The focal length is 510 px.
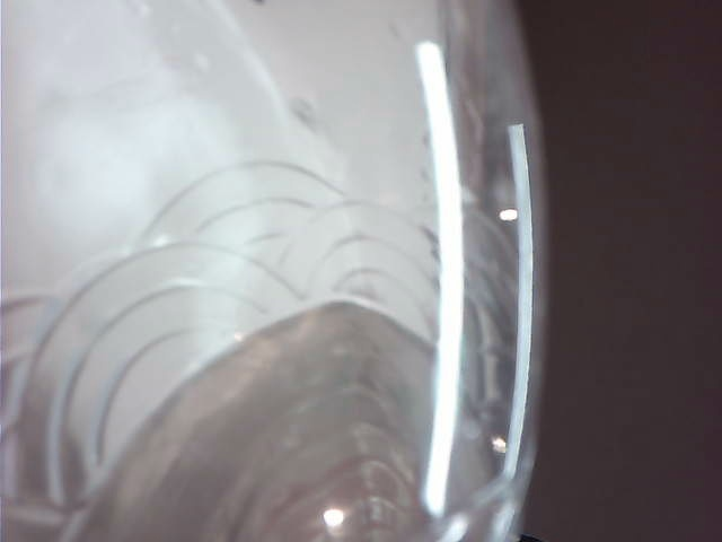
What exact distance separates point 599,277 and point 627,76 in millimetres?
183

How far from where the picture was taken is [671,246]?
1.497 ft

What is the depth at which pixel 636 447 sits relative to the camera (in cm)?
49.0

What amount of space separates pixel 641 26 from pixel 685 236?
188mm

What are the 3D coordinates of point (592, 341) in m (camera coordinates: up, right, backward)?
(-0.070, 0.219, -0.502)

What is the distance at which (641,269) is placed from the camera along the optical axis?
0.471 m

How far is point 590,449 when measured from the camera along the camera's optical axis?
0.514 metres

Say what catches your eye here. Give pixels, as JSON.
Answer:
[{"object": "clear bottle wall", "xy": [261, 283]}]

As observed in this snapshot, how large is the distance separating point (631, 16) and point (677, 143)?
4.73 inches

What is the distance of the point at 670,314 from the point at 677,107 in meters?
0.180

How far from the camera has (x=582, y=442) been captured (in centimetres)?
51.8

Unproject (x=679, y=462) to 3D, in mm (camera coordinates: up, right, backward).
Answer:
(-177, 286, -472)

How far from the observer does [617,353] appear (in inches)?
19.31

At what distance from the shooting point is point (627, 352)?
48.5 centimetres

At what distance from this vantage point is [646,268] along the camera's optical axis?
469 mm
